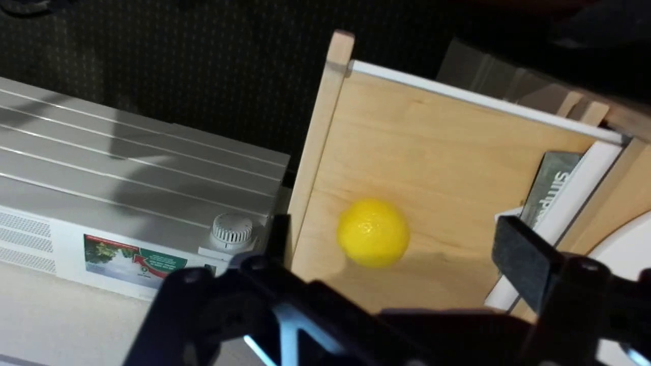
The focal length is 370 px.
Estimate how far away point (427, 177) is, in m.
0.376
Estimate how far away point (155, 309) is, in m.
0.093
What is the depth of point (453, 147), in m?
0.360
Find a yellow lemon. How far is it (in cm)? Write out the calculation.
Pixel: (374, 229)
Edges: (337, 233), (409, 233)
Size in pixels = 409 - 337 = 72 px
Actual size ~ 7.1 cm
Distance = focal length * actual size / size in pixels = 370 * 7.1 / 72 = 36.5 cm
